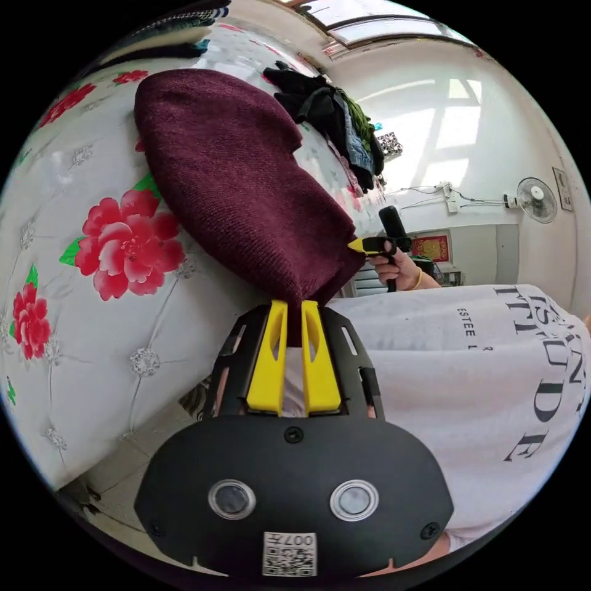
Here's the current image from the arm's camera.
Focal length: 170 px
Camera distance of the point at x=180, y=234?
Around 181 mm.

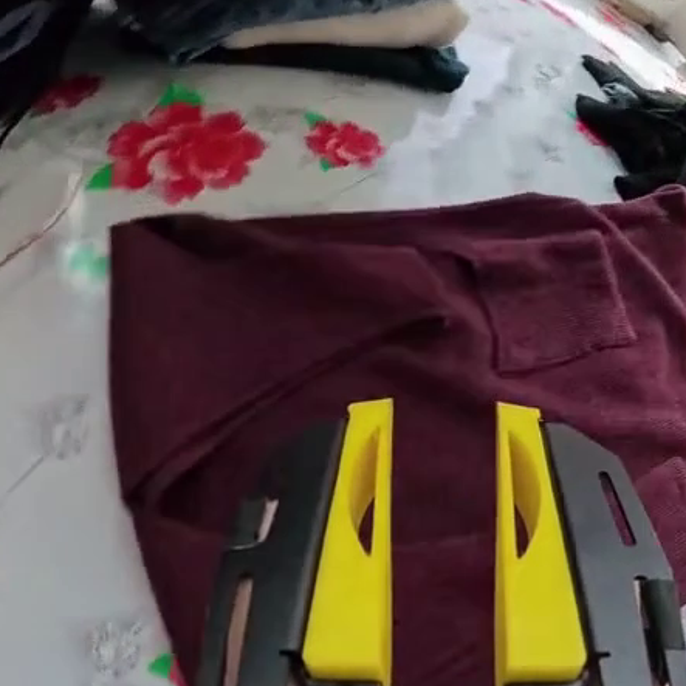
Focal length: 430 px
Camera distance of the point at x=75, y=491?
Around 285 mm.

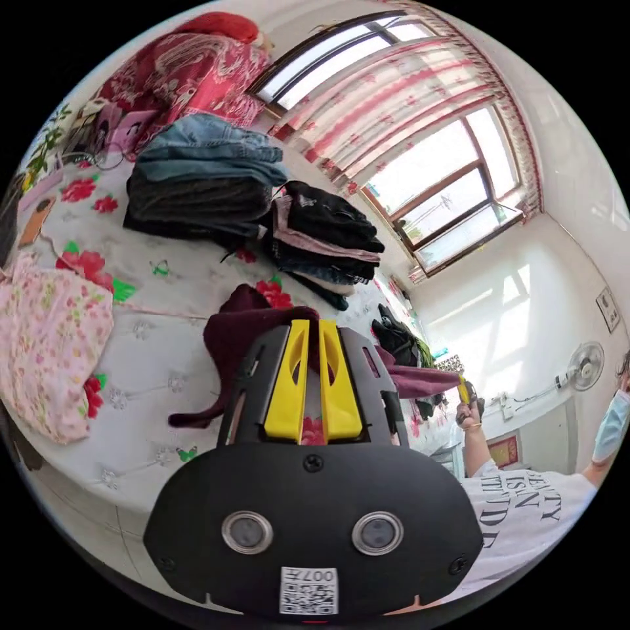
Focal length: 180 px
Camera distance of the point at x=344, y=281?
Around 815 mm.

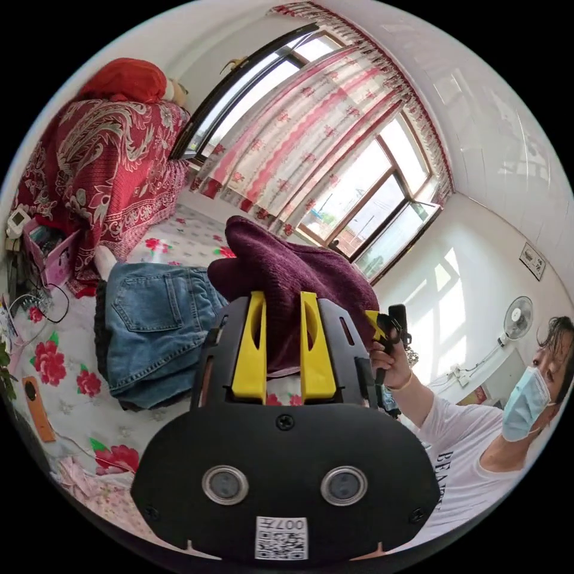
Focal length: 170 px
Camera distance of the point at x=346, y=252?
Around 2629 mm.

